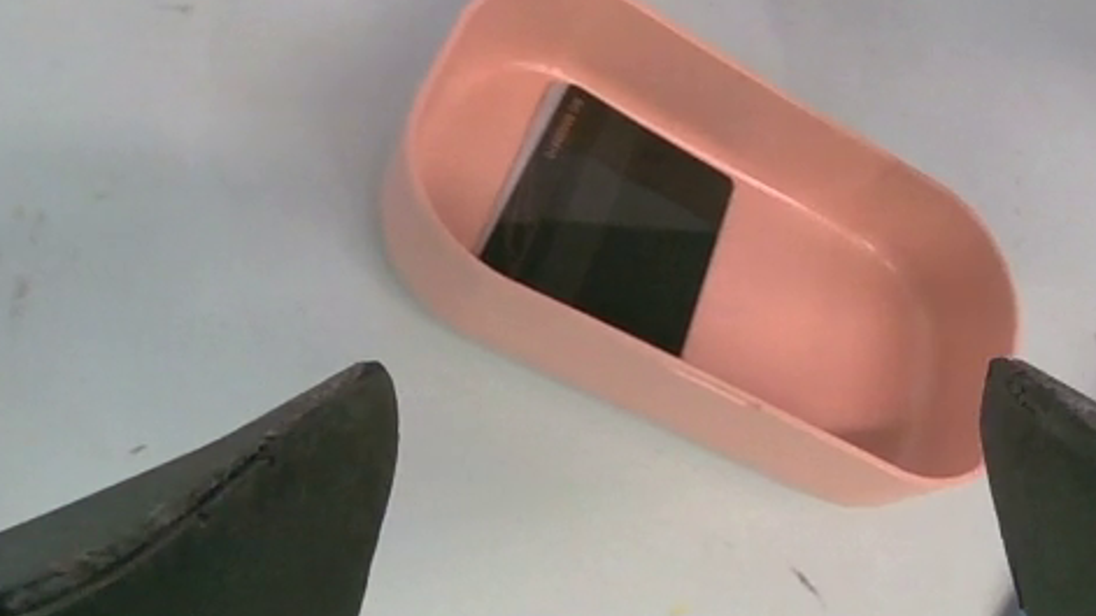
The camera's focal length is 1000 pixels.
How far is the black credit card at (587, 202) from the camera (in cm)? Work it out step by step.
True size ~ 6.5 cm
Endpoints: (518, 170), (710, 260)
Size in pixels = sqrt((710 - 518)**2 + (260 - 170)**2) = 212 px
Distance = focal length * true size / size in pixels = 1000 * 6.5 / 212 = 30.7 cm
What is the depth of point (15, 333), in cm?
21.6
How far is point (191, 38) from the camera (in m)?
0.26
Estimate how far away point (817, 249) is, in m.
0.34
